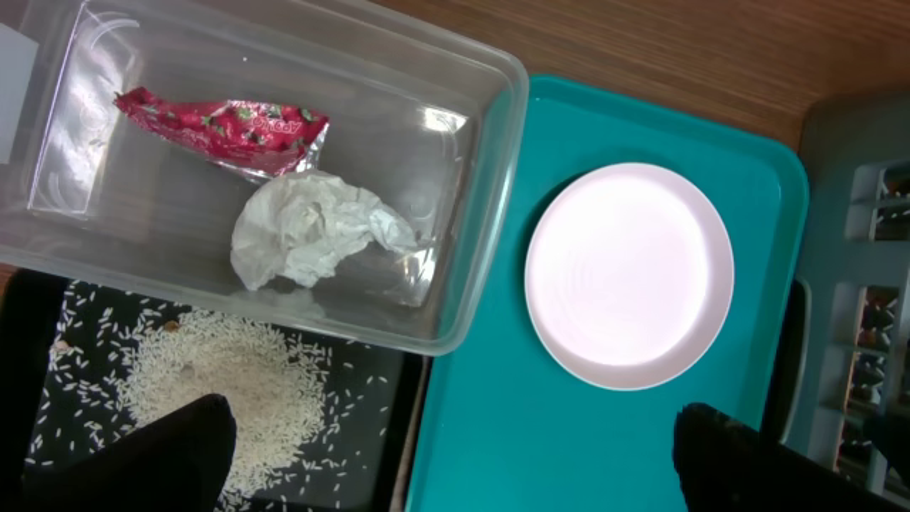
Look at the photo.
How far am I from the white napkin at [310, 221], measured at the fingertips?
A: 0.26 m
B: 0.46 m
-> A
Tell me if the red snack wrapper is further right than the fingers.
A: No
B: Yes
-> A
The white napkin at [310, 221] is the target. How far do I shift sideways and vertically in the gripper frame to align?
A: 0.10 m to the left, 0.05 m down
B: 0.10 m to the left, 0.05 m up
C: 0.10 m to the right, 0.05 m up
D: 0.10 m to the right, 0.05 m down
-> A
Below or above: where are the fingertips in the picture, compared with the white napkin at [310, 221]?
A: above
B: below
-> B
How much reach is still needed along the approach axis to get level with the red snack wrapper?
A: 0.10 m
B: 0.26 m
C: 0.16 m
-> B
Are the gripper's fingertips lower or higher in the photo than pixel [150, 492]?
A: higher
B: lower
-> A
